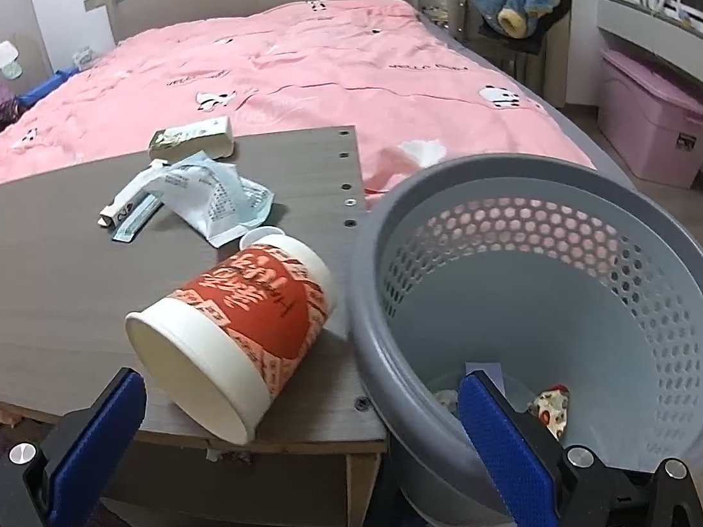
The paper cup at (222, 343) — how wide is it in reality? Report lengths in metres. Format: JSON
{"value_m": 0.058}
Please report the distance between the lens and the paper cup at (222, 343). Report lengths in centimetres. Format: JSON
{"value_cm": 13.5}
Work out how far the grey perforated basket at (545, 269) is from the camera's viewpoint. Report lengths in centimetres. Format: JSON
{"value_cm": 30.7}
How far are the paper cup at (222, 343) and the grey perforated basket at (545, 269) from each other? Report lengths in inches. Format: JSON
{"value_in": 11.9}
